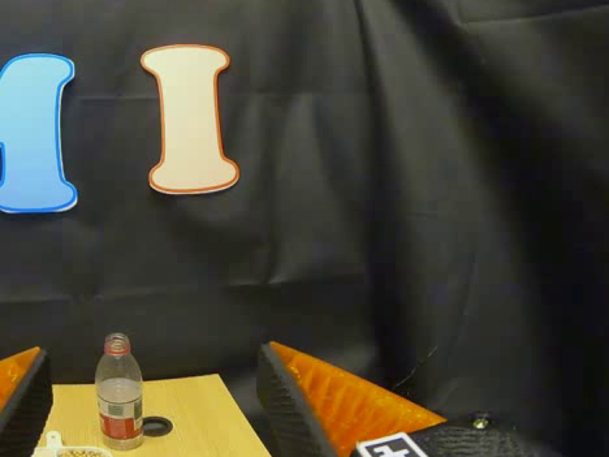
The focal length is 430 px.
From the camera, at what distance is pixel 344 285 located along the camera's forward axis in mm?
849

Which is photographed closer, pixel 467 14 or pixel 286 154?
pixel 467 14

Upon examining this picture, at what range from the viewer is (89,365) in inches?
25.92

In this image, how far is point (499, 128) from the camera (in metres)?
0.618

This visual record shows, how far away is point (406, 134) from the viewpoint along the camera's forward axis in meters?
0.731

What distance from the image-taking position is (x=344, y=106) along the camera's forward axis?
0.783 meters

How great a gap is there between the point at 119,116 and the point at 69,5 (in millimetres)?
252

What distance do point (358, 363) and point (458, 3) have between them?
800 millimetres

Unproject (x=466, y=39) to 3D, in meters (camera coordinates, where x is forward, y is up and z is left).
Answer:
(0.608, 0.331, -0.305)

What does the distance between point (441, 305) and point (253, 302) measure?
1.177 feet

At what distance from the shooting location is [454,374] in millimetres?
704

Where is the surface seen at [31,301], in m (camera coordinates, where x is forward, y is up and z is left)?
(0.587, -0.157, 0.446)

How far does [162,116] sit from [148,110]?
26 millimetres

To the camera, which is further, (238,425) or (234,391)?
(234,391)

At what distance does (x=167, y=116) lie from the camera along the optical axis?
0.662 metres

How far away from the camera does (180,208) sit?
2.309ft

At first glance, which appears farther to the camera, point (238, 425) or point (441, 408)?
point (441, 408)

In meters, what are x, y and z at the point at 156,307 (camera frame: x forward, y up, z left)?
(0.710, -0.168, 0.257)

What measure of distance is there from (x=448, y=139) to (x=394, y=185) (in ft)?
0.452

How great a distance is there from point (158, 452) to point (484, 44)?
845mm

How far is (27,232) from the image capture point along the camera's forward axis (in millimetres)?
568
